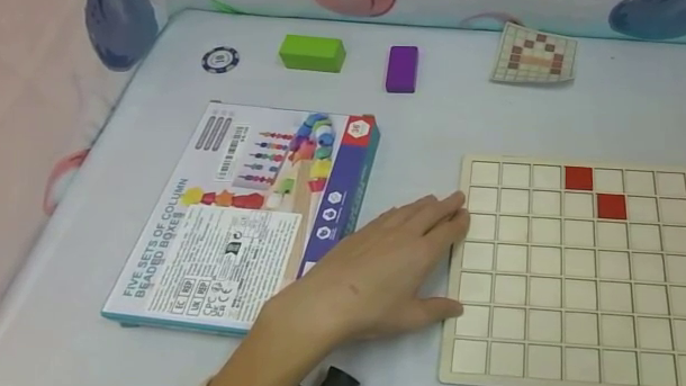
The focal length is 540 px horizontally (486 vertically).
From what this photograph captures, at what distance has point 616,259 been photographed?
44.2 cm

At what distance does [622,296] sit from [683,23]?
323mm

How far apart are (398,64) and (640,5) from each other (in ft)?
0.87

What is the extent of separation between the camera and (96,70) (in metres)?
0.58

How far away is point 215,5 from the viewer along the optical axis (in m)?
0.66

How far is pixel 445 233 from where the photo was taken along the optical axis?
0.45 meters

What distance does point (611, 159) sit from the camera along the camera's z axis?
0.48 meters

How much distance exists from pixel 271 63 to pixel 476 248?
12.87 inches

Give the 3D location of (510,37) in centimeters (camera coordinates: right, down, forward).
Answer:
(18.2, -19.2, 56.6)

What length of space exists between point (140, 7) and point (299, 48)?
185 millimetres

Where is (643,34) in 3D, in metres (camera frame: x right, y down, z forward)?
(0.325, -0.191, 0.524)

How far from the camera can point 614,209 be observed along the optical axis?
1.509 ft

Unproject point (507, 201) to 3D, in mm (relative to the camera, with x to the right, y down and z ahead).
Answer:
(150, 11, 487)

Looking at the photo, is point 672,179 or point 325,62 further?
point 325,62

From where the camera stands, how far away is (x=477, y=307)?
0.46 meters

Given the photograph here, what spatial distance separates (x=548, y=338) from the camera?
0.43 m

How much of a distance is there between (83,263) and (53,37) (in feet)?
0.73

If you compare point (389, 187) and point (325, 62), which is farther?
point (325, 62)

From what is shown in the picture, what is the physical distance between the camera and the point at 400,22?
1.956 ft

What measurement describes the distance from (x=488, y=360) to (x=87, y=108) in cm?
45.3
